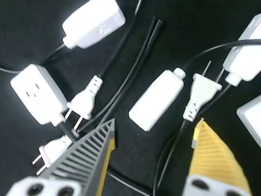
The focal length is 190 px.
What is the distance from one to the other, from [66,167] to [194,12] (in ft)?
0.52

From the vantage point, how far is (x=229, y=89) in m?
0.16

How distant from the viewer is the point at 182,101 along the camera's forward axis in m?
0.17

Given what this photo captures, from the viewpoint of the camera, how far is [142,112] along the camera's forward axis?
0.15 meters

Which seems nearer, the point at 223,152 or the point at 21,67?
the point at 223,152

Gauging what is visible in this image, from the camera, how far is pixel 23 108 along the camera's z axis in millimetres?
186

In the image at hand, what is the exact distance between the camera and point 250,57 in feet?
0.44

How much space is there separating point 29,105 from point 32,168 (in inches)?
2.66

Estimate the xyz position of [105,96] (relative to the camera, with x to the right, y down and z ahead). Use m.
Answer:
(-0.020, 0.000, 0.175)

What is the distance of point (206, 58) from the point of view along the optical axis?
0.16 metres

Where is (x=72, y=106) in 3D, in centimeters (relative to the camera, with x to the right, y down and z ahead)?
(-4.9, 1.0, 16.7)

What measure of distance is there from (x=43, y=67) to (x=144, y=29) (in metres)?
0.10

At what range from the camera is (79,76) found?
0.583 feet

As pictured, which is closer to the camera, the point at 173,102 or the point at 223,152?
the point at 223,152

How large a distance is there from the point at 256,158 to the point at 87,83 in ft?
0.54

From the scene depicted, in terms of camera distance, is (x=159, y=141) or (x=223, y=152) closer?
(x=223, y=152)

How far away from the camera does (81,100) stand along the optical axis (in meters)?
0.17

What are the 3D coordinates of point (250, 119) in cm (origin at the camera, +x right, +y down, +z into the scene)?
(9.7, 1.8, 14.4)

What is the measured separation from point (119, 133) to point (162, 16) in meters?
0.11

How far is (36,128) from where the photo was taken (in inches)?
7.27

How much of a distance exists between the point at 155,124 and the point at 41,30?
14.2 cm
